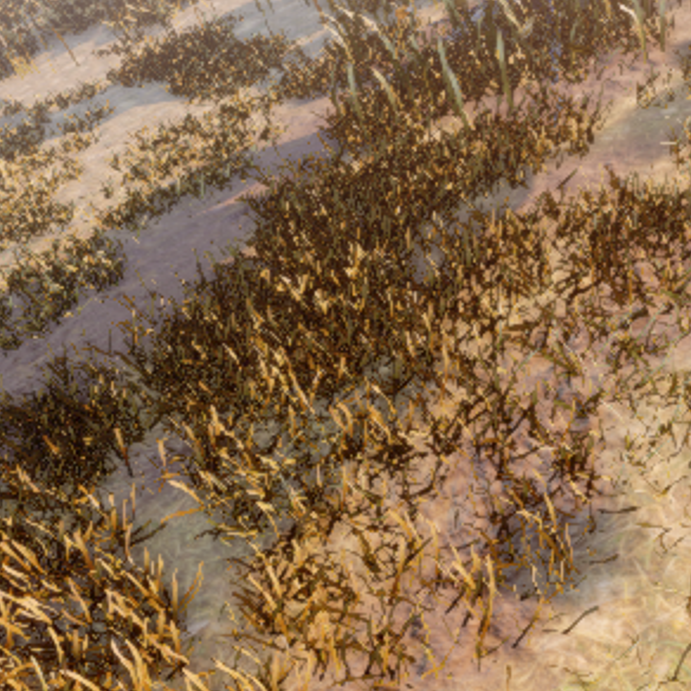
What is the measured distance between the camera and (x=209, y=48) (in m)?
19.6

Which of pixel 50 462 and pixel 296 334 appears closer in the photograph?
pixel 50 462

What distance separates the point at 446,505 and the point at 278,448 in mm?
1649

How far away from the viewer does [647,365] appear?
5.72m

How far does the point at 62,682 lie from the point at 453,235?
221 inches

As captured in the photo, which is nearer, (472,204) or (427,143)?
(472,204)

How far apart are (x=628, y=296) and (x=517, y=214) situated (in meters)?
1.94

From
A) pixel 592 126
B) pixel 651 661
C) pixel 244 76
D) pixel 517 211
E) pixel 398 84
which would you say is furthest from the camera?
pixel 244 76

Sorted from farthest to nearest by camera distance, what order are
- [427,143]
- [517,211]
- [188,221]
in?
[188,221] → [427,143] → [517,211]

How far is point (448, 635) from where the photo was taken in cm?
460

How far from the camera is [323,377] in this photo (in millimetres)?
6982

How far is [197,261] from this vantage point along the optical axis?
9.85m

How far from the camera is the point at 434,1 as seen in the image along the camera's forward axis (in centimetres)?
1668

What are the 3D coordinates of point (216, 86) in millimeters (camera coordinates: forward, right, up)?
(17341, -2381, 5085)

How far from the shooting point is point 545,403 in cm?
593

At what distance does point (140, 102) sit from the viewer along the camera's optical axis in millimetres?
19930

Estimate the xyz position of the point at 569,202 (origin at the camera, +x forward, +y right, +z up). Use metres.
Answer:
(8.39, 2.50, 1.55)

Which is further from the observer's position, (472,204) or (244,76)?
(244,76)

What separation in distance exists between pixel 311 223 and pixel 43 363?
11.6ft

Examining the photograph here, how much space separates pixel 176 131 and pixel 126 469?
10.2 metres

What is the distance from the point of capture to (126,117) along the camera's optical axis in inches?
762

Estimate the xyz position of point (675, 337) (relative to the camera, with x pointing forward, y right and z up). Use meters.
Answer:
(5.95, 2.73, 0.08)

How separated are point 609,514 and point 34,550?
449 cm
